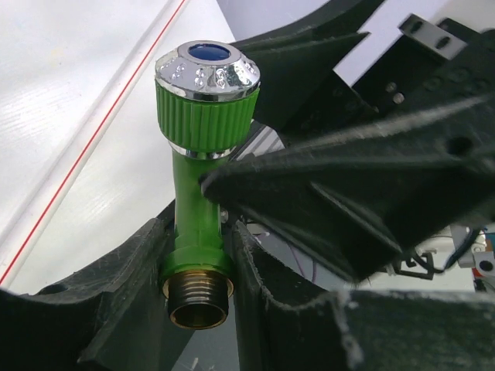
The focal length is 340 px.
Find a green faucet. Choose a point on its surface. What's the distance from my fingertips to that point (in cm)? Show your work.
Where the fingertips would meet: pixel (199, 226), depth ≈ 14.9 cm
Green faucet: pixel (196, 205), depth ≈ 12.9 cm
Forward = object depth - fingertip depth = 12.9 - 14.9 = -2.0 cm
Right of the fingertips ≈ 0.0 cm
Down from the fingertips ≈ -1.0 cm
Straight-line distance = sqrt(forward^2 + right^2 + down^2) = sqrt((-2.0)^2 + 0.0^2 + (-1.0)^2) = 2.2 cm
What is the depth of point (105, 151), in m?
0.427
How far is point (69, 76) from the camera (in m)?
0.409
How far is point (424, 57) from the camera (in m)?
0.157
